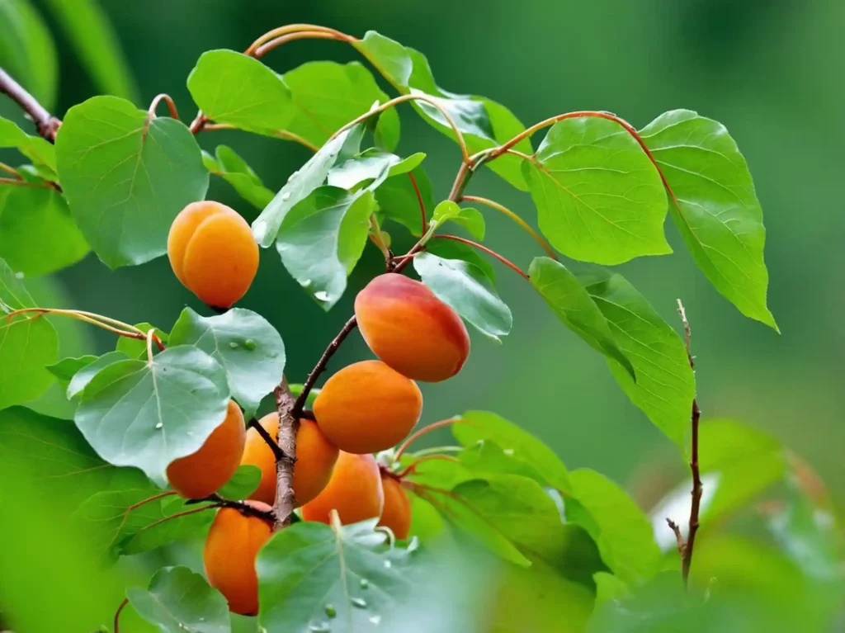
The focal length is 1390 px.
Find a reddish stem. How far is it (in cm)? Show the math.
Pixel: (485, 250)
Opposite edges: (435, 235), (529, 277)
Span in pixels = sqrt((529 - 435)^2 + (277 - 235)^2) = 103 px
True span: about 3.8 cm
Depth = focal length * true span / span in pixels = 1390 * 3.8 / 103 = 51.3 cm
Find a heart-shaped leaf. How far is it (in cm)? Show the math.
Pixel: (127, 177)
Opposite edges: (103, 96), (150, 258)
Span in pixels = sqrt((150 - 103)^2 + (258 - 96)^2) = 169 px
True span: about 6.4 cm
Depth = focal length * true span / span in pixels = 1390 * 6.4 / 169 = 52.6 cm
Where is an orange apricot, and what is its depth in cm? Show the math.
Pixel: (412, 328)
Opposite edges: (364, 288), (460, 370)
Span in pixels = sqrt((460 - 364)^2 + (370 - 288)^2) = 126 px
True span: about 4.1 cm
Depth = focal length * true span / span in pixels = 1390 * 4.1 / 126 = 45.2 cm
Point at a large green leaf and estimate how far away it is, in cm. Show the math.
Pixel: (714, 206)
Opposite edges: (673, 110), (775, 328)
Span in pixels = sqrt((775 - 673)^2 + (328 - 110)^2) = 241 px
True span: about 8.9 cm
Depth = focal length * true span / span in pixels = 1390 * 8.9 / 241 = 51.3 cm
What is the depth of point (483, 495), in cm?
53.8
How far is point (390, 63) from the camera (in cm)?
54.2
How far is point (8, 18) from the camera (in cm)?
67.1
